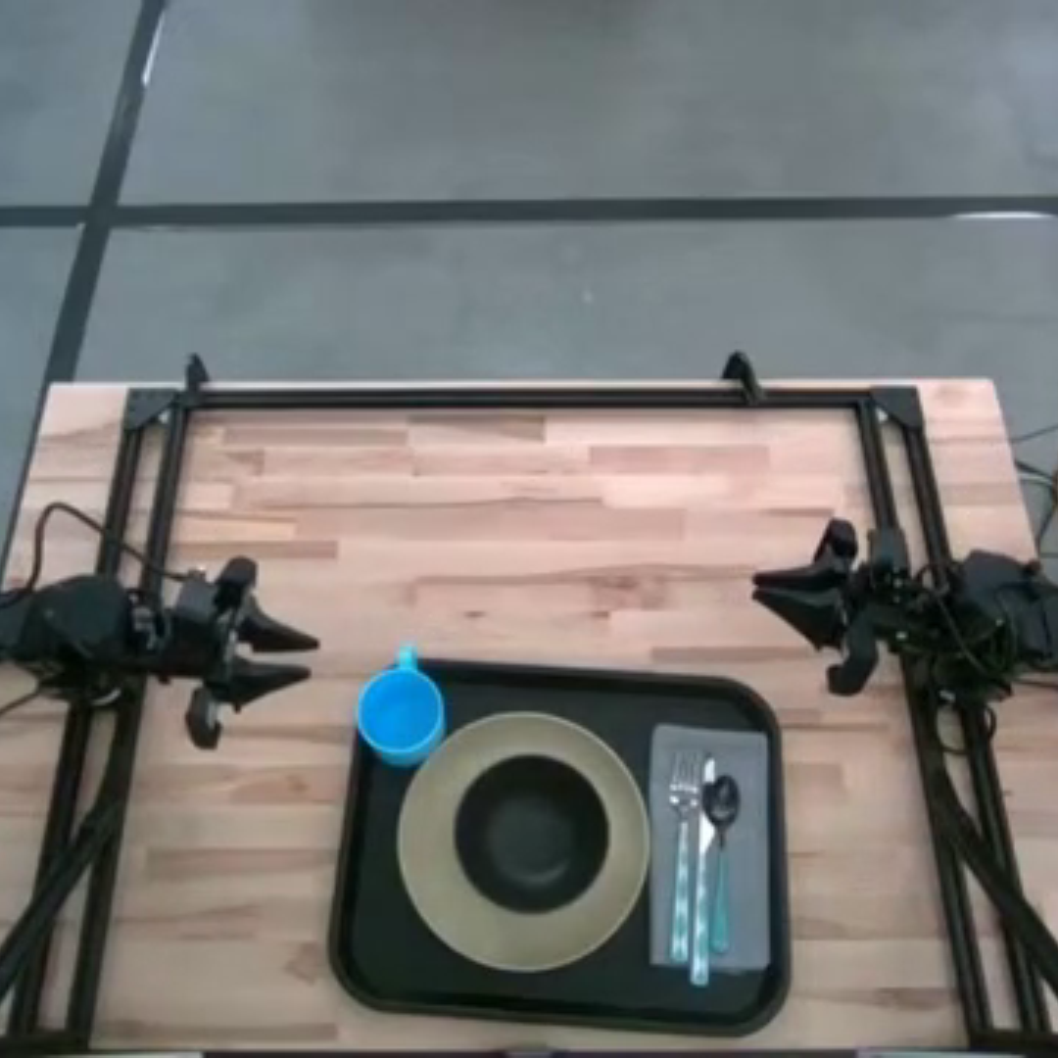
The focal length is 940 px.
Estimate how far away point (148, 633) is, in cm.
85.3
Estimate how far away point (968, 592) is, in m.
0.79
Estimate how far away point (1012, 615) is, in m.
0.77
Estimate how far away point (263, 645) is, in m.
0.91
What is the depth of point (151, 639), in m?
0.85
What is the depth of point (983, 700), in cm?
92.5
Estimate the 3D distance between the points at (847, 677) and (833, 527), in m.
0.17
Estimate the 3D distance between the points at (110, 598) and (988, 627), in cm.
74.5
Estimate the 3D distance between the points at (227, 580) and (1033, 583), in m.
0.72
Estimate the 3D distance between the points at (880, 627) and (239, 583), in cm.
59.8
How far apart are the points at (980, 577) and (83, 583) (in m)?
0.75
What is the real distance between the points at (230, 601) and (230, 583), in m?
0.02
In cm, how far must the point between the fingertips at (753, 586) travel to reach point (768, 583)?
1.7
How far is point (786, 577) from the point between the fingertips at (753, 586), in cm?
3.2
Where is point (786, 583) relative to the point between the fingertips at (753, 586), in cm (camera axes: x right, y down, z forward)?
3.2, -0.2, 0.5
